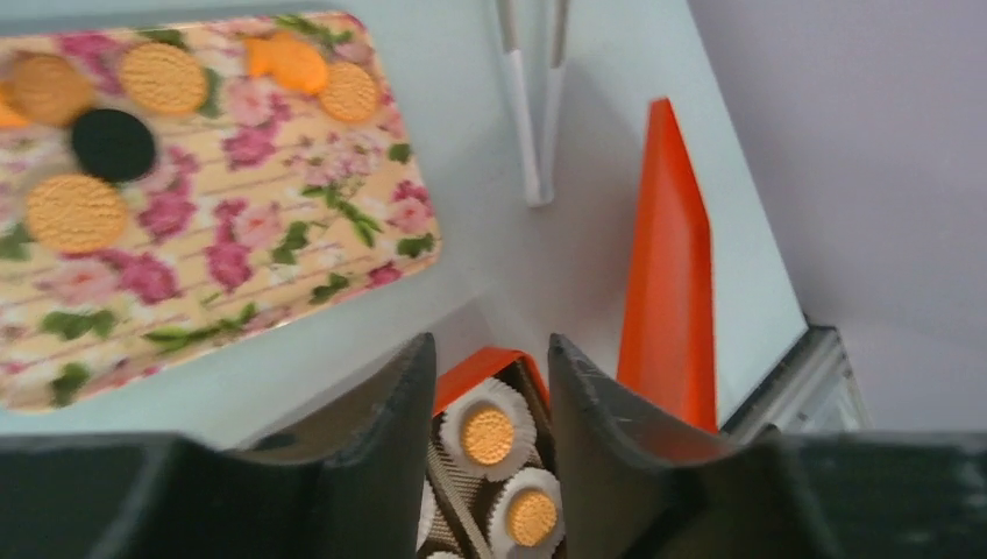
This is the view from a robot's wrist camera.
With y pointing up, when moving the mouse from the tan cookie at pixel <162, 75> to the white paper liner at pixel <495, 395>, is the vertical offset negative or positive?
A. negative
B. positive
A.
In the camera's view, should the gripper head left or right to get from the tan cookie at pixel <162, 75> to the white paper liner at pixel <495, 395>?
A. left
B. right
B.
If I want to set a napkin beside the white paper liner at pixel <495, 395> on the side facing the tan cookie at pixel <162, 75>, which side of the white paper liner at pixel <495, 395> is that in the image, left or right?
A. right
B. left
B.
